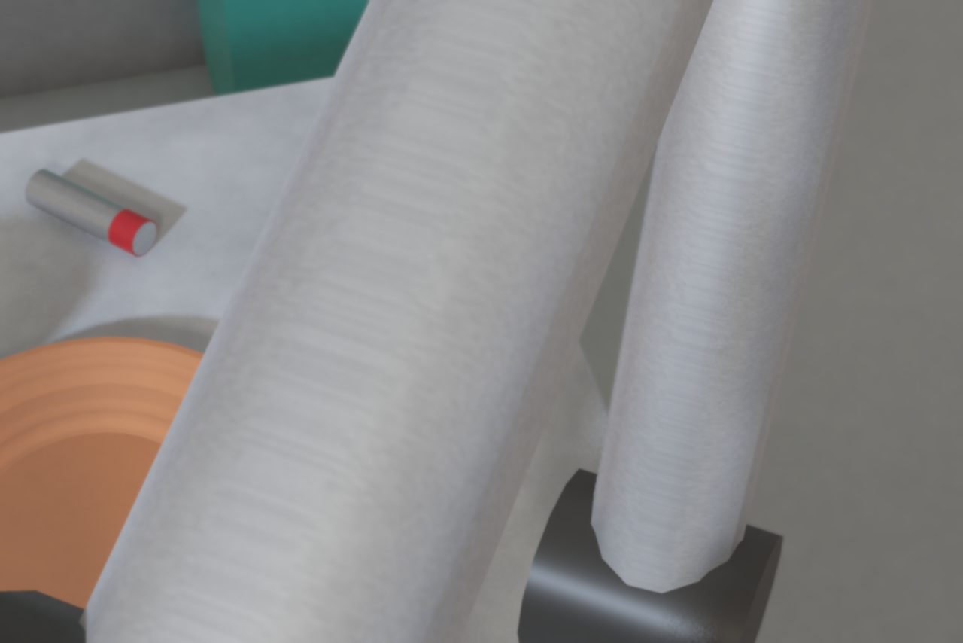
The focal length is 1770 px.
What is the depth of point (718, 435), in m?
0.50
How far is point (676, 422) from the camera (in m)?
0.50
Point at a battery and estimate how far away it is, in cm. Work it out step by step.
Position in the image: (91, 212)
Edges: (27, 182), (153, 242)
Apparent span = √((153 - 27)² + (242 - 182)²) = 140 px
Physical span ≈ 6.8 cm
Distance = focal length × physical span / apparent span = 1770 × 6.8 / 140 = 86.0 cm
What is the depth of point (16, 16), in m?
2.19
